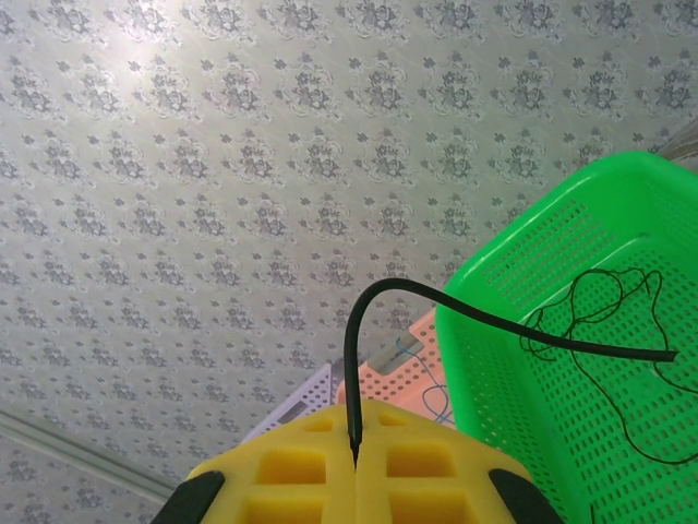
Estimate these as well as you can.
Please tell me the depth of pixel <602, 226> as seen from the camera. Round it. Spell it out.
Answer:
forty-five centimetres
In the actual world, pixel <291, 425> is how far from pixel <155, 216>? Round it. Spell it out.
Answer:
fifty-nine centimetres
Estimate the real-world distance between pixel <312, 96> and pixel <568, 32>. Round it. Spell it out.
Answer:
thirty centimetres
